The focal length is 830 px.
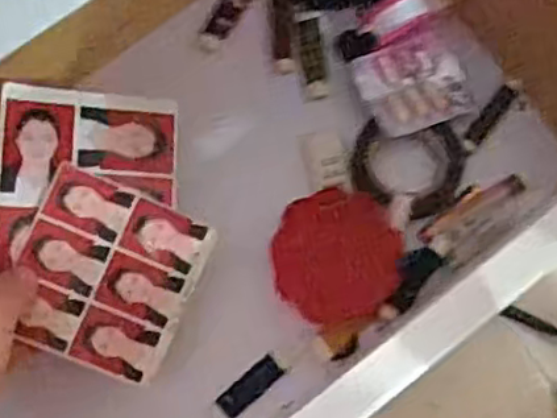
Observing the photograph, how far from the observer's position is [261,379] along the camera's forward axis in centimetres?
45.6

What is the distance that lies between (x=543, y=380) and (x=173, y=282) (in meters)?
0.33

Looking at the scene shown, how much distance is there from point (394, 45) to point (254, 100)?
8.8cm

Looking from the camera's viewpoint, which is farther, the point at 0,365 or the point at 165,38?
the point at 165,38

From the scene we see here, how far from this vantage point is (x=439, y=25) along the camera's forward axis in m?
0.49

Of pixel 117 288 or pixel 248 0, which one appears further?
pixel 248 0

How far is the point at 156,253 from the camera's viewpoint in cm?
42.1

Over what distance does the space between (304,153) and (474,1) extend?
136mm

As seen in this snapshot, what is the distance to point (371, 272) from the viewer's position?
440mm

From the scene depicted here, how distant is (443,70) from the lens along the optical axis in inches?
18.89

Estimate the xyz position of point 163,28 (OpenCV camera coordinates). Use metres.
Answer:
(-0.068, -0.107, 0.495)

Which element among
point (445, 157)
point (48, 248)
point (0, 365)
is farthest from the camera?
point (445, 157)

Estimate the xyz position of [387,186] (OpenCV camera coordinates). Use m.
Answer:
(0.061, -0.013, 0.462)

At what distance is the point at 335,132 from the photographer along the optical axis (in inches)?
19.14

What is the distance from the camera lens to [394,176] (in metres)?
0.47

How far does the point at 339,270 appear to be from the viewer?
17.65 inches

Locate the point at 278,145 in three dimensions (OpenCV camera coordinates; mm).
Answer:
(0, -37, 487)

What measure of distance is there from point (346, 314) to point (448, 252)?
0.217ft

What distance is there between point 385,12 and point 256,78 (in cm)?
8.5

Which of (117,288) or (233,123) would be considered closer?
(117,288)

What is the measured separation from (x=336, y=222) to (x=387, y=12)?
124 mm

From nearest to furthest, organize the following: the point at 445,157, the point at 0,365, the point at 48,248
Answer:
the point at 0,365, the point at 48,248, the point at 445,157

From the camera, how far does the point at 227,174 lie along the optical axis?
1.583 ft
